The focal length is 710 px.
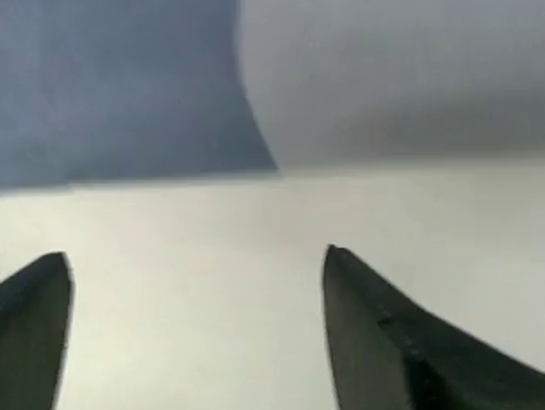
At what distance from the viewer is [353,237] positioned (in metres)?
0.260

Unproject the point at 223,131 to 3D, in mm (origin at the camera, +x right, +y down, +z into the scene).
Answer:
(-17, -26, 244)

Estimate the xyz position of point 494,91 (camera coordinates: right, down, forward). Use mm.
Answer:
(63, -32, 203)

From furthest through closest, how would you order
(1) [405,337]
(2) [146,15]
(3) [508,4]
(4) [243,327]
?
(4) [243,327]
(2) [146,15]
(3) [508,4]
(1) [405,337]

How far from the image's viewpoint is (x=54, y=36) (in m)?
0.260

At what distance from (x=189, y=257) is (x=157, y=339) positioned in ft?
0.188

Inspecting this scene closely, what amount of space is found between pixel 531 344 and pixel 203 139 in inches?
5.22

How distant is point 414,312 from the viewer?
0.359 feet

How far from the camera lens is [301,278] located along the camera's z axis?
27.9 cm

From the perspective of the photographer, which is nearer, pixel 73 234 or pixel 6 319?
pixel 6 319

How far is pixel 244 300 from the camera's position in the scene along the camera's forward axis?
29.8cm

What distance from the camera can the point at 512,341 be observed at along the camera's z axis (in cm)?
25.0

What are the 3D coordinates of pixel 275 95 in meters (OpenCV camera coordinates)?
(0.001, -0.036, 0.232)

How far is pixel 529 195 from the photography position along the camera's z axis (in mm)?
223

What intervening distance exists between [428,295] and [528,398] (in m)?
0.183

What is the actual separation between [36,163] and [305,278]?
0.118m

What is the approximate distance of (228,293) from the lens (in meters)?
0.301

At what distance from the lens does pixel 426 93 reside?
0.212 meters

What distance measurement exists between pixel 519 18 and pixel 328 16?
2.14 inches

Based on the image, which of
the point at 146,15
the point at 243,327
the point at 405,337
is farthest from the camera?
the point at 243,327

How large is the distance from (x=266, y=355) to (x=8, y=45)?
16.8cm

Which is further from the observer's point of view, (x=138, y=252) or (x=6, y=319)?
(x=138, y=252)

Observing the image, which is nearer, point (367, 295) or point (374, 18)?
point (367, 295)
